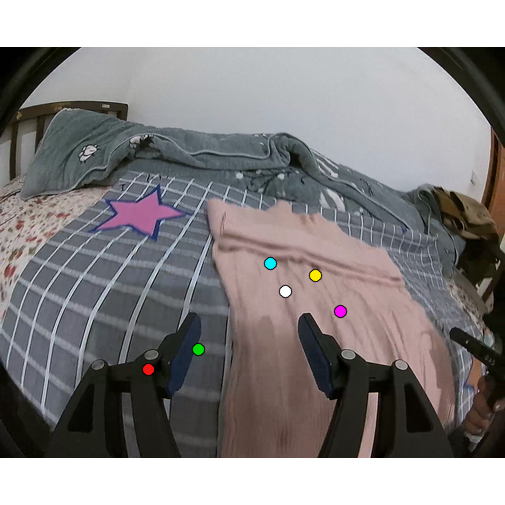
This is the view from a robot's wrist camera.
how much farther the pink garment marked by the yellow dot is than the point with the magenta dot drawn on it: 5.3 cm.
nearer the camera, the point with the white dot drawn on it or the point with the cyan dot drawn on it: The point with the white dot drawn on it.
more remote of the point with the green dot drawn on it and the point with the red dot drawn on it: The point with the green dot drawn on it.
